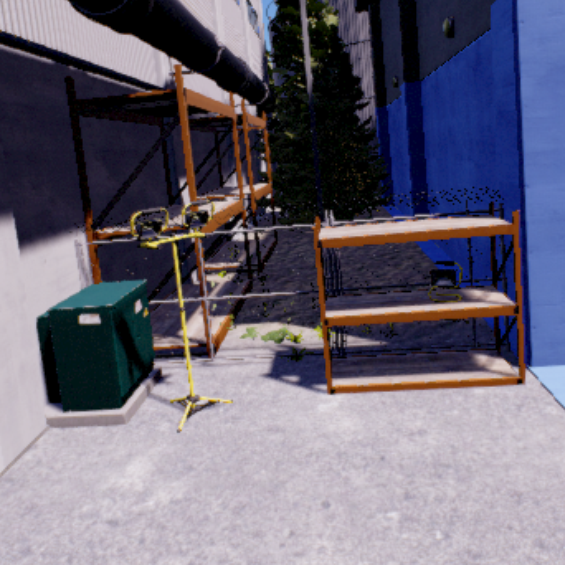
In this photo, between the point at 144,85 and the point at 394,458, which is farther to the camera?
the point at 144,85

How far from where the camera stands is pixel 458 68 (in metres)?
11.2

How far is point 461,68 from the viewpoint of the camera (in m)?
10.9

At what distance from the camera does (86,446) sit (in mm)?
6678

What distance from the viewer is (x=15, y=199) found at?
686 centimetres

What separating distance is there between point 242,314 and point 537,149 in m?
6.61

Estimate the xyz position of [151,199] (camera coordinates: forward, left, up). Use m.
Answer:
(11.91, 3.00, 1.95)

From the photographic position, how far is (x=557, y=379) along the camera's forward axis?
7.07 meters

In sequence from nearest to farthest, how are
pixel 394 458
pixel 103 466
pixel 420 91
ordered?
pixel 394 458 → pixel 103 466 → pixel 420 91

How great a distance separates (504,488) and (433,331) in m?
4.24

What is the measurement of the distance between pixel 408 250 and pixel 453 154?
13.2 ft

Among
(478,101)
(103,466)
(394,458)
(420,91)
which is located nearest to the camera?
(394,458)

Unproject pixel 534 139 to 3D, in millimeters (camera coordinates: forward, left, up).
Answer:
(6705, -3281, 1883)

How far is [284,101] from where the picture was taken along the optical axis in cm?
2365

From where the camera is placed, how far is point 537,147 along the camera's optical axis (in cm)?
673

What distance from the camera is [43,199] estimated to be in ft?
24.7

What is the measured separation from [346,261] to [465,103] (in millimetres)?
5758

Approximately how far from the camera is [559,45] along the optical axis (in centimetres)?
638

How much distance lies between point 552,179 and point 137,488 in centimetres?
619

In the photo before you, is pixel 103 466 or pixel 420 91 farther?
pixel 420 91

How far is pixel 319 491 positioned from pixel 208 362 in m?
3.87

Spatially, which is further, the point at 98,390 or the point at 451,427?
the point at 98,390

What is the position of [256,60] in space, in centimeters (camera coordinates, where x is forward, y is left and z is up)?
(3169, 160, 1404)
